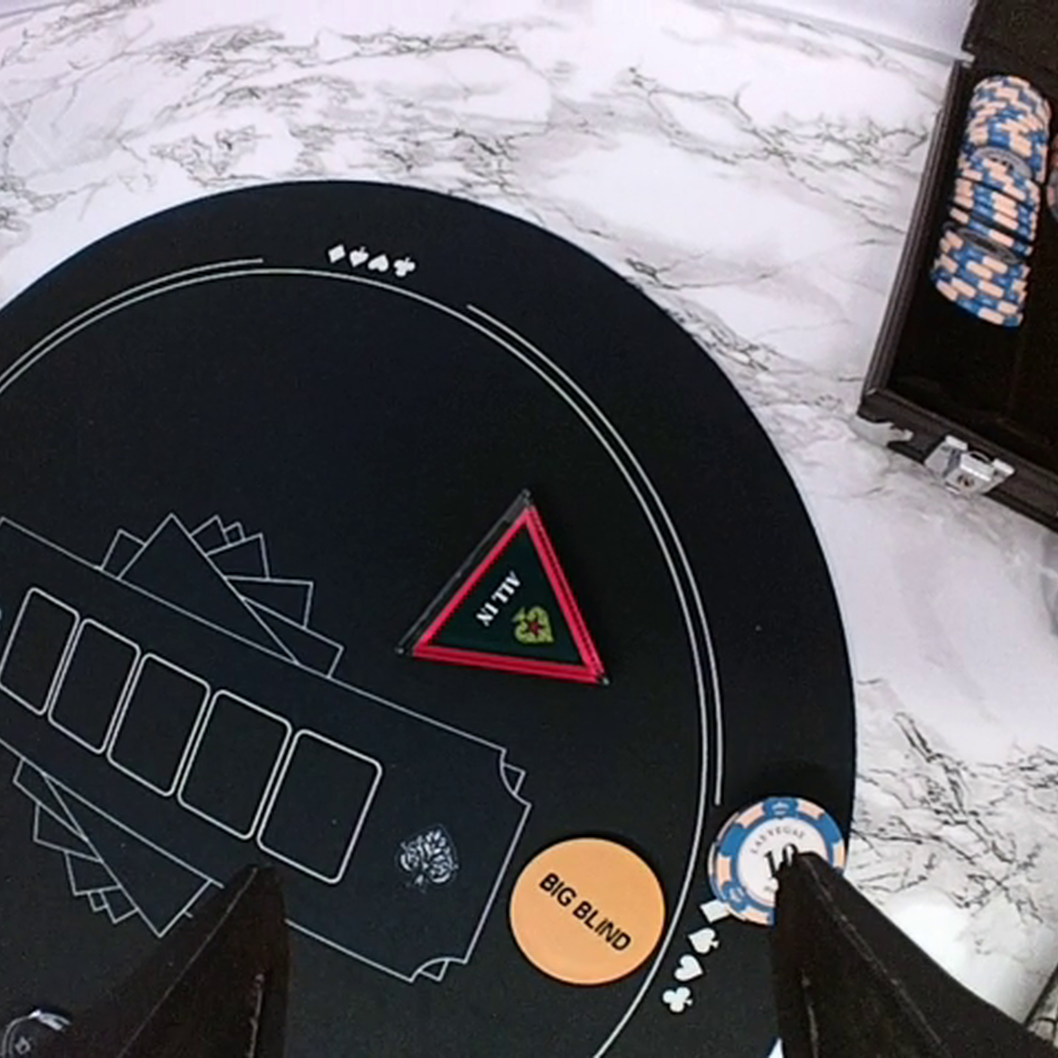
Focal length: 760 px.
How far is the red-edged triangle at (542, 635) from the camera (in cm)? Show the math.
Real span ~ 5.9 cm
Opposite edges: (461, 570), (600, 682)
Span in pixels = sqrt((600 - 461)**2 + (682 - 570)**2) = 179 px
Depth = focal length * real span / span in pixels = 760 * 5.9 / 179 = 25.1 cm
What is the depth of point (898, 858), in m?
0.216
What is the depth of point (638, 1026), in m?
0.208
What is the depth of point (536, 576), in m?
0.249
